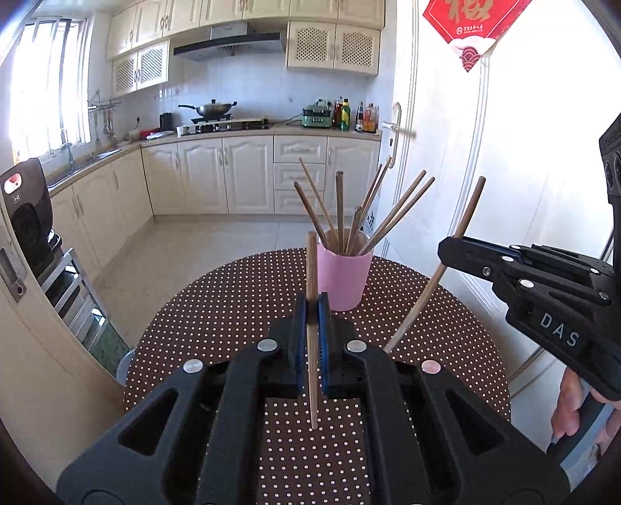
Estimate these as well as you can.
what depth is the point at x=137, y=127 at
183.7 cm
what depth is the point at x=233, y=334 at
30.9 cm
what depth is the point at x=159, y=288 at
122.2 cm
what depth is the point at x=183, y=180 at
174.1 cm
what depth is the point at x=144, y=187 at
167.7 cm
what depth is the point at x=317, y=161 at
173.9 cm
